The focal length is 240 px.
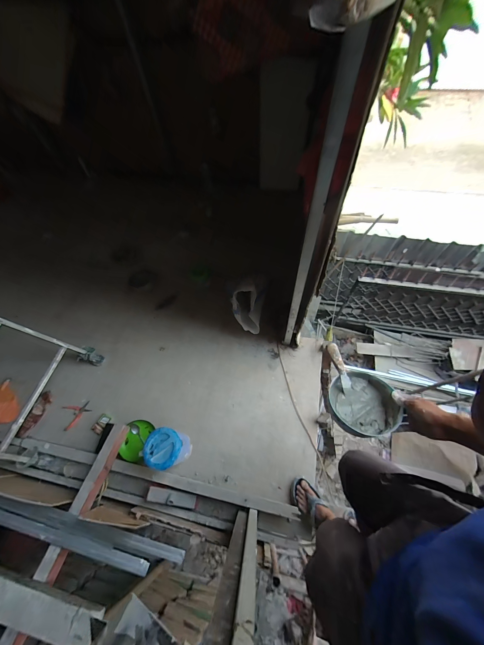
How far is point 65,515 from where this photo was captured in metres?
1.004

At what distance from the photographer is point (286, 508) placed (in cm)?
105.2

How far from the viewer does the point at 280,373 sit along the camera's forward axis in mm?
1397

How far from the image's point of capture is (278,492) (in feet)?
3.713

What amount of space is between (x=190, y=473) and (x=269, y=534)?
1.404ft

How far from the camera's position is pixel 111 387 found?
4.611ft

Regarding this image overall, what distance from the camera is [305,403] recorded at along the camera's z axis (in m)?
1.305

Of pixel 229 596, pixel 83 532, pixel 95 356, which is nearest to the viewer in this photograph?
pixel 229 596

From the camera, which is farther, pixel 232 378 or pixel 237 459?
pixel 232 378

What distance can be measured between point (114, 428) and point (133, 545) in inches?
18.99

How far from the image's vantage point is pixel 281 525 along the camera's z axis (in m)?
1.050

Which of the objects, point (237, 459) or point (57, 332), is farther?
point (57, 332)

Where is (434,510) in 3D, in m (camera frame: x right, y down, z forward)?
(0.398, 0.389, 0.502)

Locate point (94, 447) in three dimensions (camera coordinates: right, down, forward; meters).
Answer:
(-0.755, 0.639, 1.244)

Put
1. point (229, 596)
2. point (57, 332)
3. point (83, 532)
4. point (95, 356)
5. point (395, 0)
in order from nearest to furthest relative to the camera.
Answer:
point (395, 0) < point (229, 596) < point (83, 532) < point (95, 356) < point (57, 332)

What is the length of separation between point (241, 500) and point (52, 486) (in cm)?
93.6

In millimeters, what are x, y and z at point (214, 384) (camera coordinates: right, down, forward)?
(-157, 361, 1404)

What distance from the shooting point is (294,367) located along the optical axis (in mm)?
1414

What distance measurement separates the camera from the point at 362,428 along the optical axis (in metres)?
0.610

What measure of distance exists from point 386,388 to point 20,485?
1619 mm

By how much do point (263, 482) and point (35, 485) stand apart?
1.102 m

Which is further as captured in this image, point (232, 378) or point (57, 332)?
point (57, 332)

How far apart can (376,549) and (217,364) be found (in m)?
1.076
